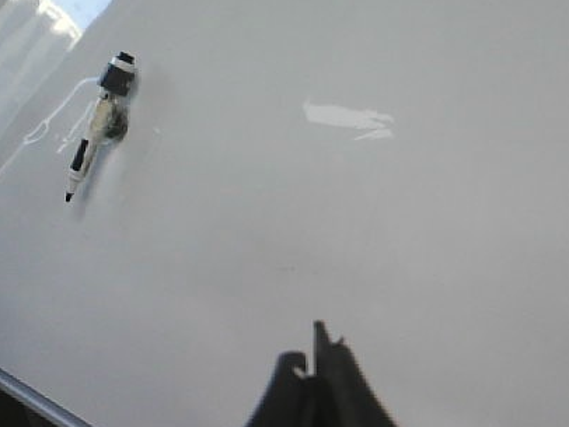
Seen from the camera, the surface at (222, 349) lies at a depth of 0.54 m.
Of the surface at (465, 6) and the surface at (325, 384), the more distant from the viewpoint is the surface at (465, 6).
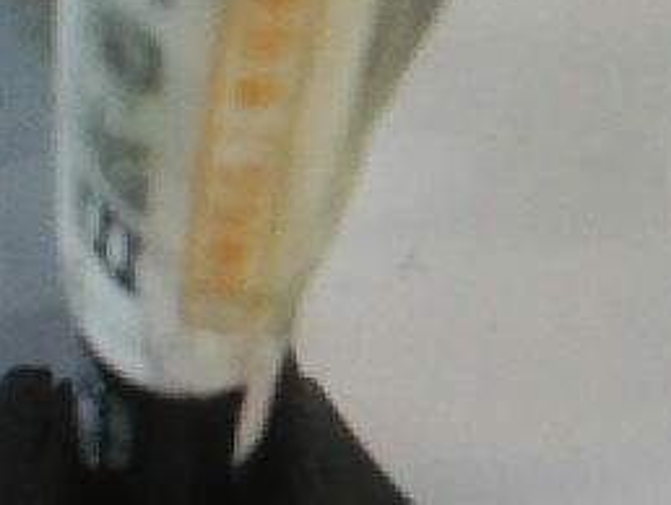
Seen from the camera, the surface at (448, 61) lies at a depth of 0.13 m.
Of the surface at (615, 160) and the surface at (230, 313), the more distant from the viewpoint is the surface at (615, 160).
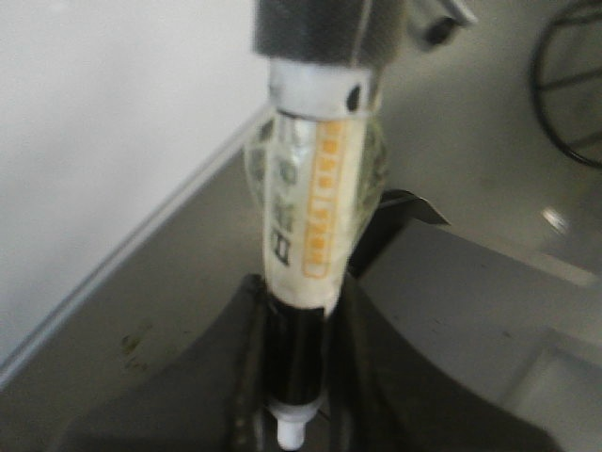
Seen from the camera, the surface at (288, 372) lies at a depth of 0.10 m.
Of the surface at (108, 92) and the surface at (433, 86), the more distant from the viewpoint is the surface at (433, 86).
